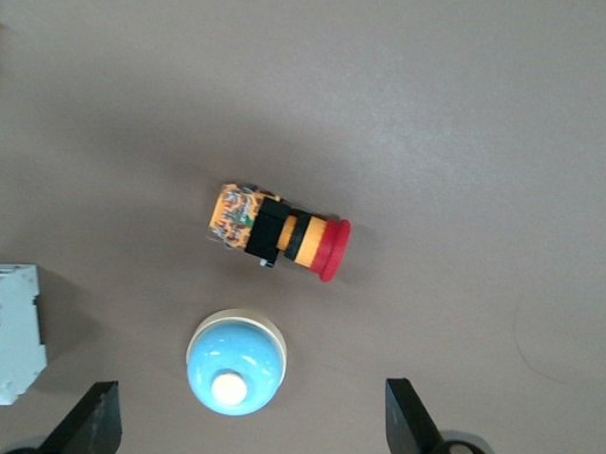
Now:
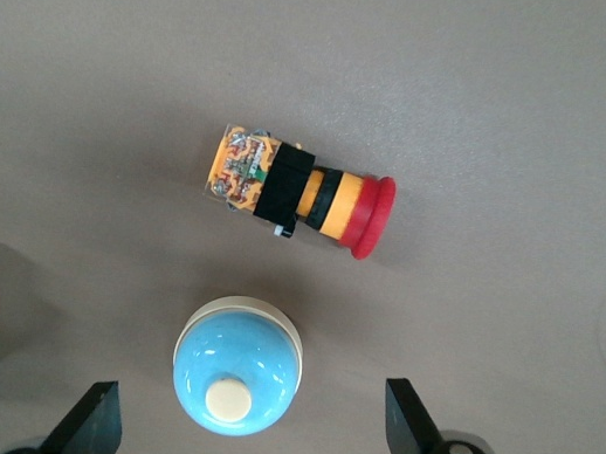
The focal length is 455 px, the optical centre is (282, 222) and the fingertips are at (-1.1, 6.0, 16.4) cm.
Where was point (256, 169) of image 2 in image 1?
[245, 218]
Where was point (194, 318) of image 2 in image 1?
[202, 327]
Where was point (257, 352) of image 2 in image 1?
[250, 352]
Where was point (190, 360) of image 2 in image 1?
[199, 359]
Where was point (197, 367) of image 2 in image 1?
[205, 365]
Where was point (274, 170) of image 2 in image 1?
[259, 218]
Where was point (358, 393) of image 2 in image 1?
[331, 382]
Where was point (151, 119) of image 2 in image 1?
[165, 176]
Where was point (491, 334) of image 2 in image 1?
[432, 334]
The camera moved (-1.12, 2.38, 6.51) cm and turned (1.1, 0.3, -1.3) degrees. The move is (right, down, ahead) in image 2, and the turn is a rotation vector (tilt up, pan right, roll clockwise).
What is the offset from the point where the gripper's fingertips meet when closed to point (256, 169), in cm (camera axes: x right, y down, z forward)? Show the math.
In image 1: (245, 218)
Lens distortion: small
Corrected for the turn = (245, 218) rotated by (-1.1, -0.3, 1.3) degrees = (243, 226)
Shift in y = 226 − 169 = 57 px
Pixels from centre = 226 − 222 = 4 px
Depth = (focal length × move down − pixels from centre × move ahead) ÷ shift = (455 × 2.38 − 4 × 6.51) ÷ 57 = (1082.9 − 26.04) ÷ 57 = 1056.86 ÷ 57 = 18.5 cm
Right of the camera = (x − centre x) × depth ÷ focal length = (256 − 282) × 18.5 ÷ 455 = -1.1 cm
Down from the camera = (y − centre y) × depth ÷ focal length = (169 − 222) × 18.5 ÷ 455 = -2.2 cm
From the fingertips = (right, down, depth) − fingertips = (-1.1, -2.2, 18.5) − (-1.1, 6.0, 16.4) = (0.0, -8.2, 2.1) cm
Between the fingers? no
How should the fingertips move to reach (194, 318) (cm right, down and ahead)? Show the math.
In image 1: (202, 327)
Lens distortion: small
Corrected for the turn = (202, 327) rotated by (-1.1, -0.3, 1.3) degrees = (197, 334)
Shift in y = 334 − 318 = 16 px
Pixels from centre = 334 − 222 = 112 px
Depth = (focal length × move down − pixels from centre × move ahead) ÷ shift = (455 × 2.38 − 112 × 6.51) ÷ 16 = (1082.9 − 729.12) ÷ 16 = 353.78 ÷ 16 = 22.1 cm
Right of the camera = (x − centre x) × depth ÷ focal length = (194 − 282) × 22.1 ÷ 455 = -4.3 cm
Down from the camera = (y − centre y) × depth ÷ focal length = (318 − 222) × 22.1 ÷ 455 = 4.7 cm
From the fingertips = (right, down, depth) − fingertips = (-4.3, 4.7, 22.1) − (-1.1, 6.0, 16.4) = (-3.2, -1.3, 5.7) cm
Between the fingers? no
